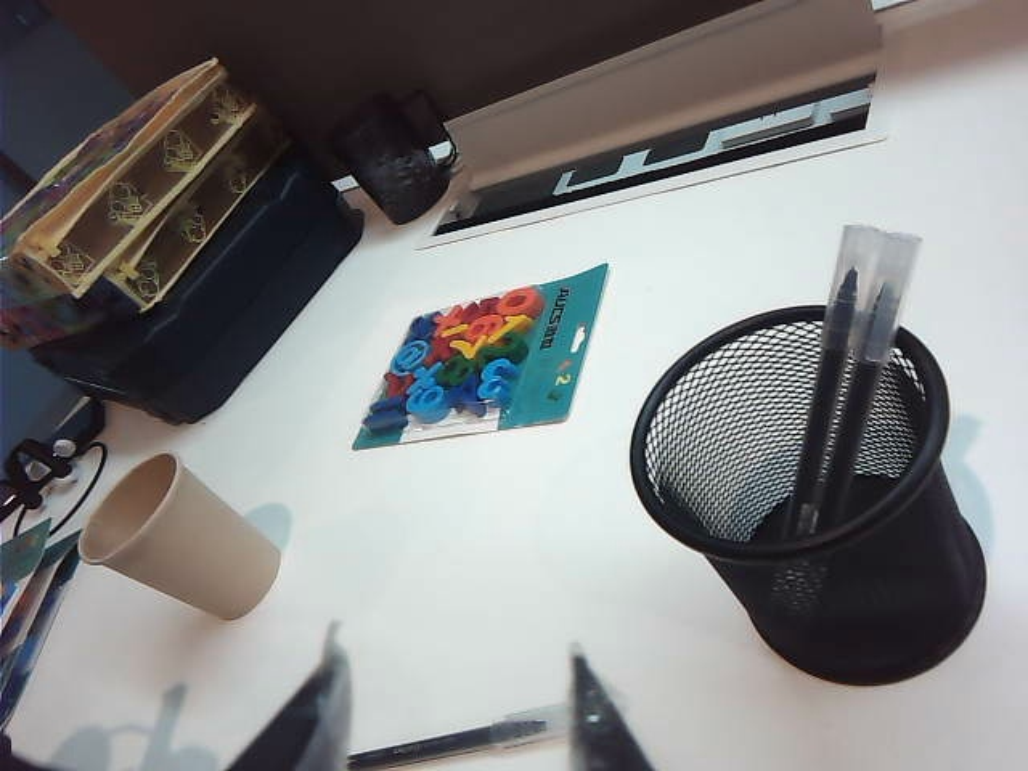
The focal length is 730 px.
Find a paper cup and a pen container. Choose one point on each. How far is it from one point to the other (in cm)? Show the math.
Paper cup: at (163, 530), depth ~ 39.7 cm
Pen container: at (864, 601), depth ~ 21.9 cm
Gap across the image ~ 29.7 cm
Depth gap = 39.7 - 21.9 = 17.8 cm
Straight-line distance = sqrt(gap across the image**2 + depth gap**2) = sqrt(29.7**2 + 17.8**2) = 34.6 cm
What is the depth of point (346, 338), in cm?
63.1
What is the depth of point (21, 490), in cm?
73.3
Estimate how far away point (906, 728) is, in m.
0.233
